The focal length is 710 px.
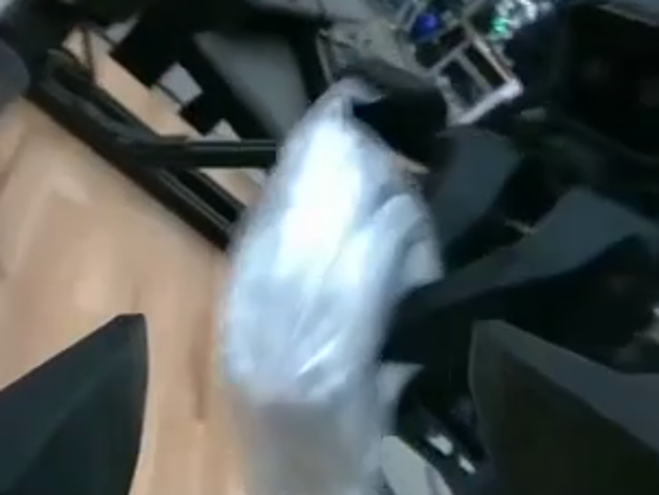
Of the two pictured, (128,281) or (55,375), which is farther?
(128,281)

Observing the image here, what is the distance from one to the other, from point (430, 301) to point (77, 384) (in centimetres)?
11.4

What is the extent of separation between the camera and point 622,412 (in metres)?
0.078

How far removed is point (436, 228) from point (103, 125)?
0.491 metres

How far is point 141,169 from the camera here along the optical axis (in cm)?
65.0

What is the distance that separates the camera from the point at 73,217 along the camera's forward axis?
55.1 cm

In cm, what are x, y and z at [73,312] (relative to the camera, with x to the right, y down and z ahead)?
(-18.3, 4.6, 48.9)

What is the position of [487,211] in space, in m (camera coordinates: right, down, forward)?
(0.045, -0.011, 0.212)

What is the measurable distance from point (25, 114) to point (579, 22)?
1.620 ft

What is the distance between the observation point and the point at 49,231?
0.519m

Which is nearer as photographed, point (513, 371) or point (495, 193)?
point (513, 371)

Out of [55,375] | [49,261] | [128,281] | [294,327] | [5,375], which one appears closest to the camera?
[55,375]

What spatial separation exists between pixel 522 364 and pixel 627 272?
0.117 meters

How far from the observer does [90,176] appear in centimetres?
60.4

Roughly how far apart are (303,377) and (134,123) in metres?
0.570

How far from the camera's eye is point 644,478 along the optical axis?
0.072 m

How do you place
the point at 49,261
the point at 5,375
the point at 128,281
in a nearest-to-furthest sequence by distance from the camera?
the point at 5,375 → the point at 49,261 → the point at 128,281

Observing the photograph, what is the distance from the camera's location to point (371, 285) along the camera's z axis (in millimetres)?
164

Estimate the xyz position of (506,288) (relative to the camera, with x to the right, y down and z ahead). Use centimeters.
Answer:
(4.4, 1.0, 18.7)

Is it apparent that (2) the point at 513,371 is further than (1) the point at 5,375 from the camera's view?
No

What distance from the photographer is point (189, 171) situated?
2.280 ft

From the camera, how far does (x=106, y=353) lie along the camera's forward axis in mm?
89

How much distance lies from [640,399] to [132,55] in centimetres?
90.3
